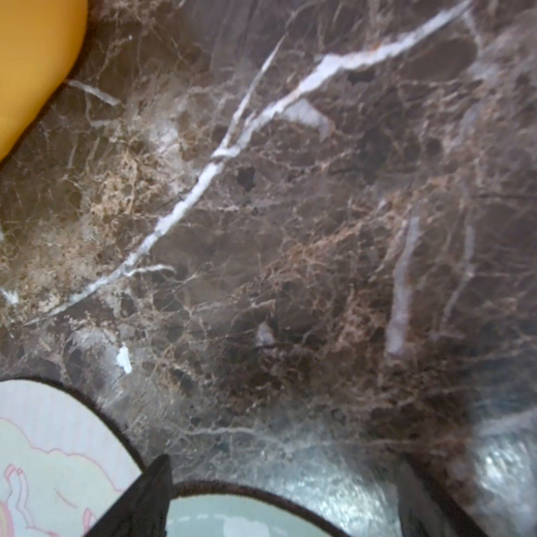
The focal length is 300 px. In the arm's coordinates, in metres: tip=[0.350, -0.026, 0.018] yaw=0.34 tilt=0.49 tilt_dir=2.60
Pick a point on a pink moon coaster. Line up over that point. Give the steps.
Pink moon coaster: at (32, 466)
Where the gripper would land: (307, 417)
Error right in the picture ≈ -0.138 m
Error up in the picture ≈ -0.046 m
Picture right, in the arm's axes = (cos(yaw), sin(yaw)) = (cos(0.34), sin(0.34)) = (0.943, 0.333)
Picture up, in the arm's axes = (-sin(yaw), cos(yaw)) = (-0.333, 0.943)
Move = error right × picture right + error up × picture up = -0.138 × (0.943, 0.333) + (-0.046) × (-0.333, 0.943) = (-0.115, -0.089) m
Target = tip + move = (0.350, -0.026) + (-0.115, -0.089) = (0.235, -0.115) m
Distance to move = √((-0.115)² + (-0.089)²) = 0.145 m
Already lined up (within 0.02 m)? 0.145 ≥ 0.02, so no
